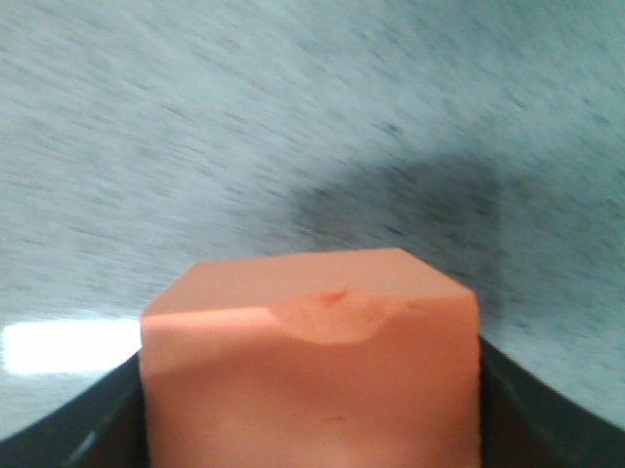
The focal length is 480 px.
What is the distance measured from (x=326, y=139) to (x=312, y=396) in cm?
12.4

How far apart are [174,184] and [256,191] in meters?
0.032

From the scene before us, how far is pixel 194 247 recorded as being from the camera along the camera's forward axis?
0.189 meters

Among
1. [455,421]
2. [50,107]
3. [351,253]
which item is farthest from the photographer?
[50,107]

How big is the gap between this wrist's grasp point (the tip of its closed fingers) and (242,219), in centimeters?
8.4

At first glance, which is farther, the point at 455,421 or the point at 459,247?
the point at 459,247

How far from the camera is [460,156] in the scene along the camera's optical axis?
19.0cm

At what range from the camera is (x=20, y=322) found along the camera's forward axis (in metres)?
0.189

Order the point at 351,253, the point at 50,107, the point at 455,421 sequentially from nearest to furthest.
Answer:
the point at 455,421 < the point at 351,253 < the point at 50,107

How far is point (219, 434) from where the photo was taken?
0.260ft

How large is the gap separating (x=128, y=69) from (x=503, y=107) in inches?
5.81

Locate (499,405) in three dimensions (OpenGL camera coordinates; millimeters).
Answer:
(29, -29, -77)

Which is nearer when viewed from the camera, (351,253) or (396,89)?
(351,253)

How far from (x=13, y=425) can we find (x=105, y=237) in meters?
0.083

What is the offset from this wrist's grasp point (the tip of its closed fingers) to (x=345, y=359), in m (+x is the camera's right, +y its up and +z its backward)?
(0.004, 0.009, 0.036)

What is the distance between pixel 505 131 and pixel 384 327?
13.7 cm

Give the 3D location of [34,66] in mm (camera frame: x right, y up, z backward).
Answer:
(-109, 61, -186)

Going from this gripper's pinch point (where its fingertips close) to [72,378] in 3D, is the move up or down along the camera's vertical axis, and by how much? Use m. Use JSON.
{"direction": "down", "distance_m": 0.029}

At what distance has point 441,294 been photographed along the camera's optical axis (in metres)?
0.082

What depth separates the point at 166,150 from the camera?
18.8cm

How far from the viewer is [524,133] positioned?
0.190 m

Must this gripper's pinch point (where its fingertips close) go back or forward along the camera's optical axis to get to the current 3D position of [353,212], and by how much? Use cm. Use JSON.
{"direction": "forward", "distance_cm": 7.2}

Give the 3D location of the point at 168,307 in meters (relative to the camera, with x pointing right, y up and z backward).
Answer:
(-0.026, -0.015, -0.083)

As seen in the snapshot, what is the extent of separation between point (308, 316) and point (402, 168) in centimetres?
12.1

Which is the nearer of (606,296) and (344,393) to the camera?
(344,393)

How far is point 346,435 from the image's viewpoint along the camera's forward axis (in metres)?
0.081

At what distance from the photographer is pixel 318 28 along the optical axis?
188 mm
